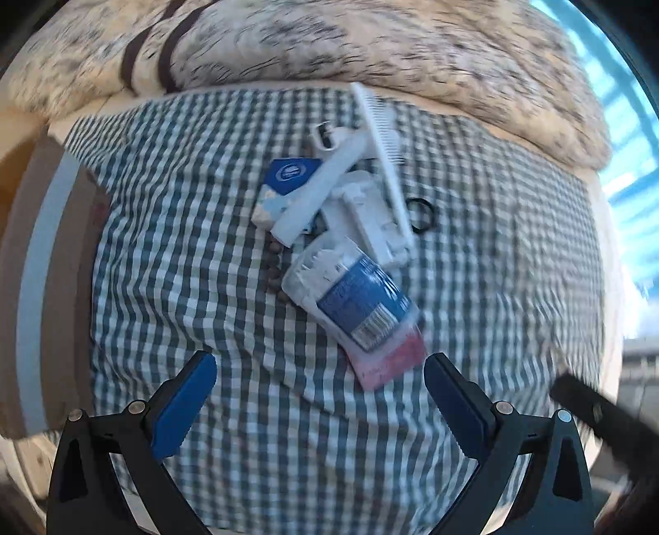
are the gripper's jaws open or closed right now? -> the jaws are open, with a wide gap between them.
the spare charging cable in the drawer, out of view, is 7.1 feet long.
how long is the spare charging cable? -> 7.1 feet
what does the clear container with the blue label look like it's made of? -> it looks like it's made of clear plastic.
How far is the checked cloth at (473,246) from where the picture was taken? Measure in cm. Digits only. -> 23.0
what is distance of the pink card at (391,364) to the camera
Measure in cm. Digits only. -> 19.3
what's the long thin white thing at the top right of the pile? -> a white comb
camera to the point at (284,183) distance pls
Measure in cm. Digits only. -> 22.2
